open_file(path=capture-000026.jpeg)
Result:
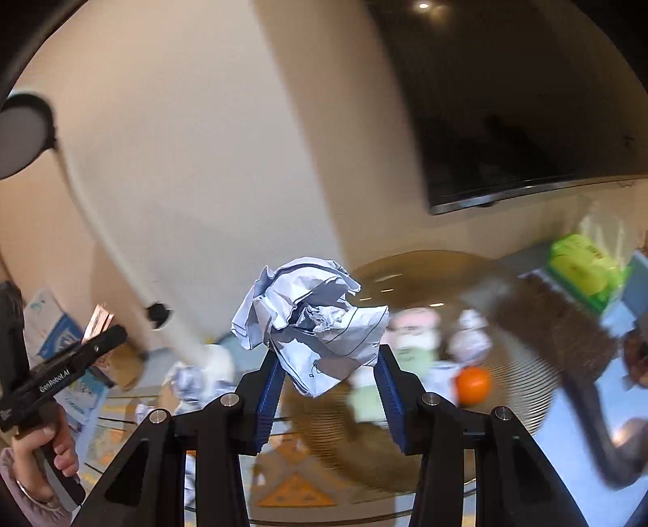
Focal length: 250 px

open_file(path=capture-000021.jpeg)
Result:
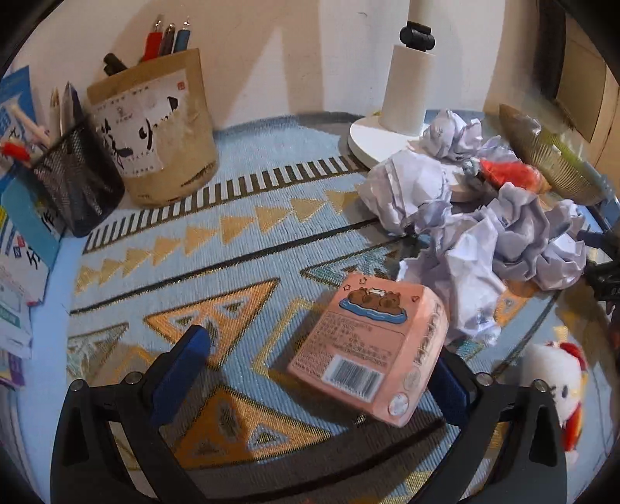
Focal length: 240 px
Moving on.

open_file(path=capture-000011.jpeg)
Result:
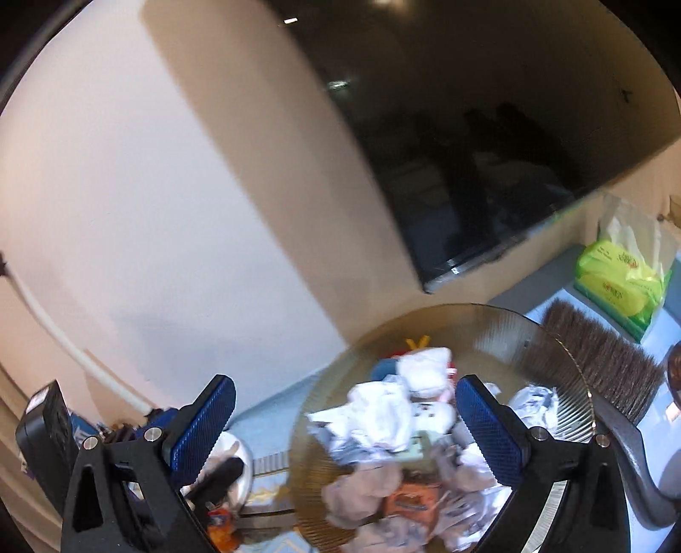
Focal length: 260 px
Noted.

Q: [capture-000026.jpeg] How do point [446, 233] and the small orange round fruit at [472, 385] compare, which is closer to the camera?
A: the small orange round fruit at [472, 385]
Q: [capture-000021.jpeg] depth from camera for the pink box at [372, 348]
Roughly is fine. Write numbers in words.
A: eight centimetres
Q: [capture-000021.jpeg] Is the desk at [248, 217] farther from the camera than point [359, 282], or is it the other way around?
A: the desk at [248, 217]
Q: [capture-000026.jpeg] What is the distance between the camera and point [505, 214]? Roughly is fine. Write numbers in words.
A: thirty-one centimetres
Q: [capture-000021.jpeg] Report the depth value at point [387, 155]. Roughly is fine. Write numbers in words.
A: eighteen centimetres
